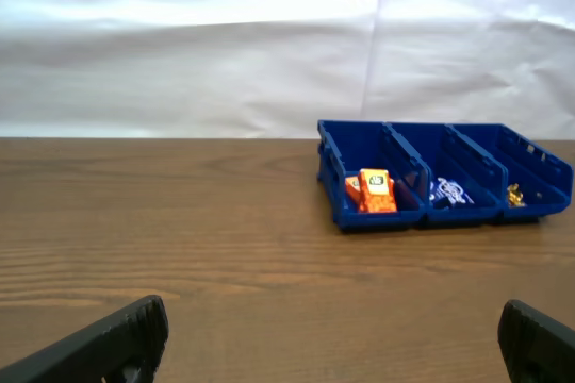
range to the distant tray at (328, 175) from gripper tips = 0.35m
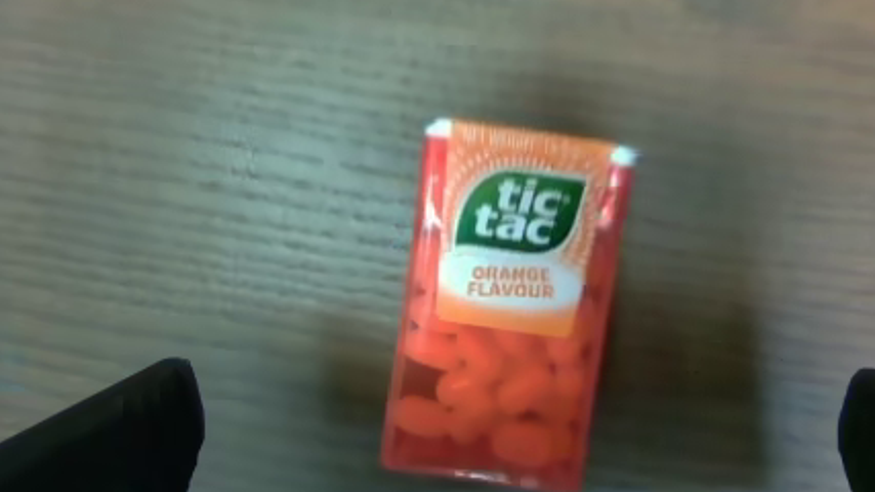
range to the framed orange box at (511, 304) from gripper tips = 0.02m
